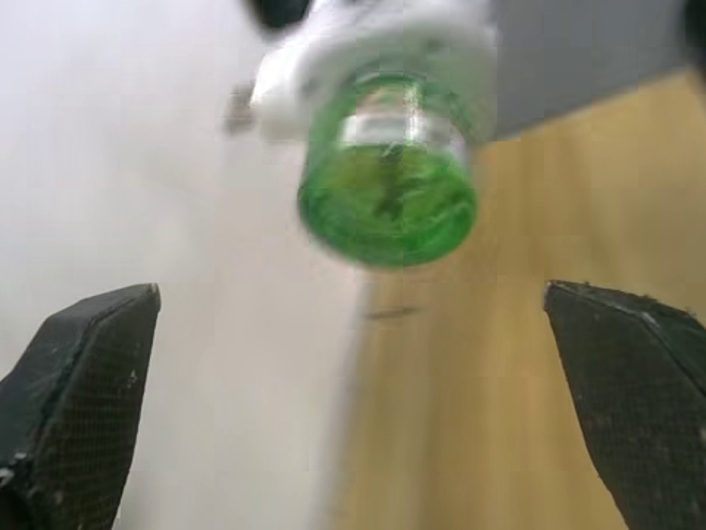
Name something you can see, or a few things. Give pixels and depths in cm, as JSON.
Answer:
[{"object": "bottle", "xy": [390, 177], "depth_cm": 12.2}]

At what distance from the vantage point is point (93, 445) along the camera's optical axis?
0.226ft

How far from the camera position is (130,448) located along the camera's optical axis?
3.17 inches

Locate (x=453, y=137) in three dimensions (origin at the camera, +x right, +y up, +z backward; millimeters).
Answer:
(21, 27, -123)

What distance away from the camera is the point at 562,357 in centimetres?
10.2

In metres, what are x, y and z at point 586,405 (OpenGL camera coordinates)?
(0.037, -0.022, -0.094)

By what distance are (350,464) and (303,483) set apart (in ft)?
0.140

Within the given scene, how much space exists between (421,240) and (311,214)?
0.083 feet

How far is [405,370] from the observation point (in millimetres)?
400

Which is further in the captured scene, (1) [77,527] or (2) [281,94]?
(2) [281,94]

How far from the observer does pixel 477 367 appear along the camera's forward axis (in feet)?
1.220

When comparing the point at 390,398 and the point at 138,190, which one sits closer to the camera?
the point at 138,190

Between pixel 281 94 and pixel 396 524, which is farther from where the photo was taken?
pixel 396 524

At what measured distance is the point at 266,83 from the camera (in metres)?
0.148

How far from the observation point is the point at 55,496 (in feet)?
0.197

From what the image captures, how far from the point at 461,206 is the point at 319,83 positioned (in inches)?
1.81

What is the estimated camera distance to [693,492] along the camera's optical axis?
69 millimetres

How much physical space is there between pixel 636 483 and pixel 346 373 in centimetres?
33.8
